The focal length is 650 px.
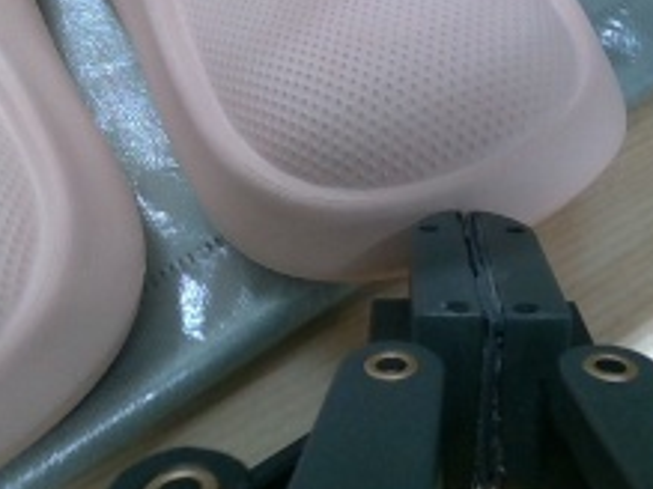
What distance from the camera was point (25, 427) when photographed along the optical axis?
0.379 feet

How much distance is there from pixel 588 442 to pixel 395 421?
0.02 metres

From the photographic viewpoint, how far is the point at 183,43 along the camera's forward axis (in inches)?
5.54

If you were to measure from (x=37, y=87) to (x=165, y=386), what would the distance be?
6.8cm

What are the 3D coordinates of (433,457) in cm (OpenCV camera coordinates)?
(1.0, 2.0, 5.9)

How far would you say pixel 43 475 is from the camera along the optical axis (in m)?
0.12

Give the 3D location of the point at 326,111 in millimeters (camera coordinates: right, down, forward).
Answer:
(1, -25, 124)

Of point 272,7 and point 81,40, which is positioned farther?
point 81,40

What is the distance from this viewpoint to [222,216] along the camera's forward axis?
0.437 feet

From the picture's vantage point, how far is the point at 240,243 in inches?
5.27

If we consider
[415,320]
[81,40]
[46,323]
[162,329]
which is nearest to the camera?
[415,320]

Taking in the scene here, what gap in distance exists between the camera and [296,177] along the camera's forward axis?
12.5 centimetres

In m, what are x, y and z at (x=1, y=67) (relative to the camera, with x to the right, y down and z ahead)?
(-0.066, -0.037, 0.147)

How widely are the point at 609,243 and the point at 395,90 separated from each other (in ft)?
0.19

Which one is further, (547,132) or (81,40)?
(81,40)

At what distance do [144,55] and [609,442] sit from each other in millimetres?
128

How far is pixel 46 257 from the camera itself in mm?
121

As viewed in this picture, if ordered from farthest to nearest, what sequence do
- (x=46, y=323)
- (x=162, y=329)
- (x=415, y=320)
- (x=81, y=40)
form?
(x=81, y=40) → (x=162, y=329) → (x=46, y=323) → (x=415, y=320)

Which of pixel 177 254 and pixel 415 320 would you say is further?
pixel 177 254

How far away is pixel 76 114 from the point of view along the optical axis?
0.15 meters

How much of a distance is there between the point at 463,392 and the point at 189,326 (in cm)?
7.2

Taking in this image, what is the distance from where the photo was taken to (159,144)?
16.9 centimetres
